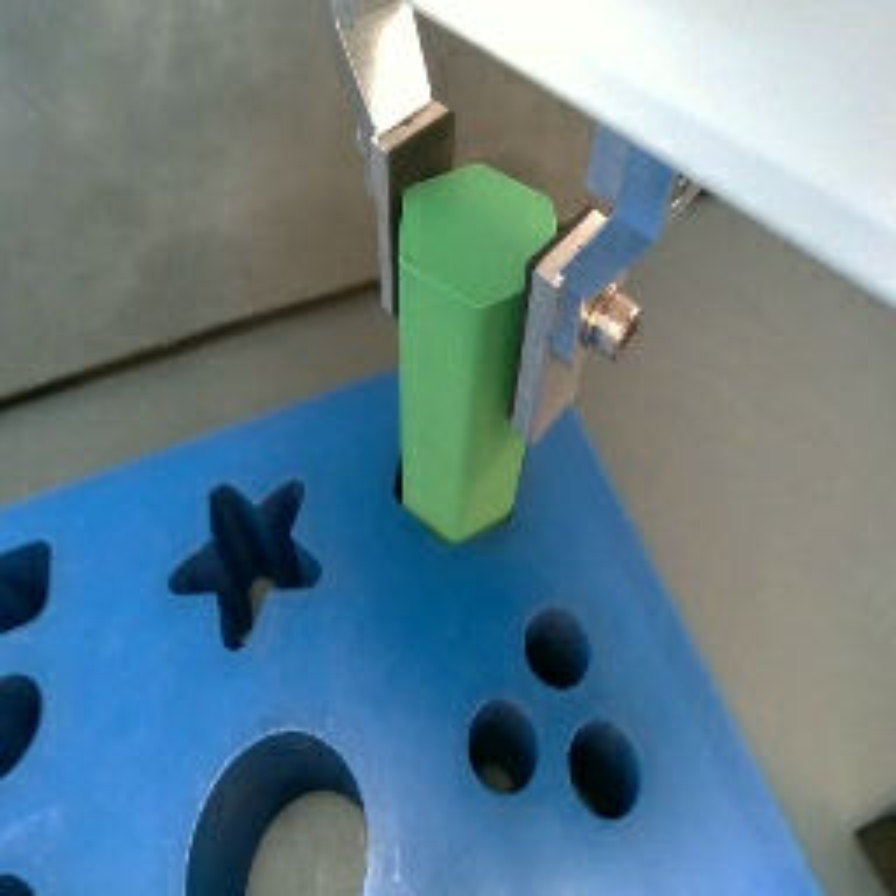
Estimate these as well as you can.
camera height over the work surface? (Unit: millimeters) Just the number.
197
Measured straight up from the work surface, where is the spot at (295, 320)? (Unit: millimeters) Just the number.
0
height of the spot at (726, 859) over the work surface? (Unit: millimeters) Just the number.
49
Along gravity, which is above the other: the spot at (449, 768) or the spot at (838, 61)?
spot at (838, 61)
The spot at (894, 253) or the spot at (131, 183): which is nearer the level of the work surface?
spot at (131, 183)
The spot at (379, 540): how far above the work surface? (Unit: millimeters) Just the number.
49
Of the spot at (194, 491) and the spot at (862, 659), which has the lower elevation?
spot at (862, 659)
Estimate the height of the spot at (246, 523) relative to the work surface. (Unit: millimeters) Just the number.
37
